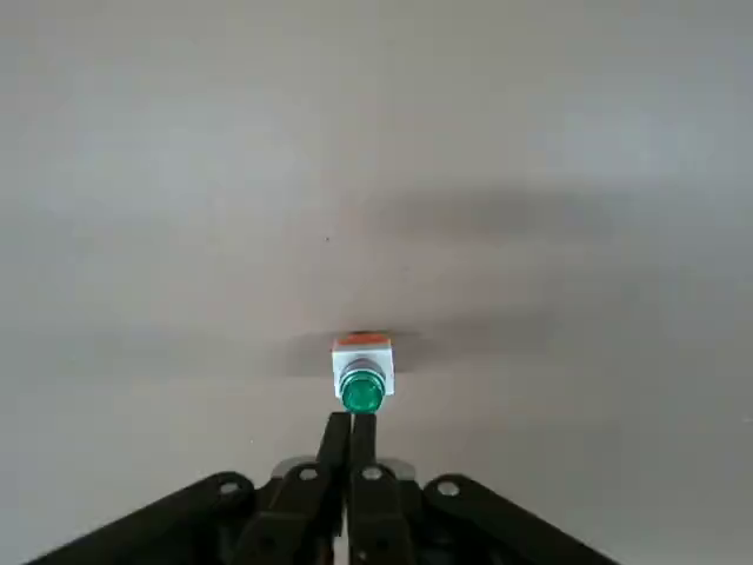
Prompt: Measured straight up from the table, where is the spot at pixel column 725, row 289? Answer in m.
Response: Around 0.000 m

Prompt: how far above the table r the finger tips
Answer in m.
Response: Around 0.172 m

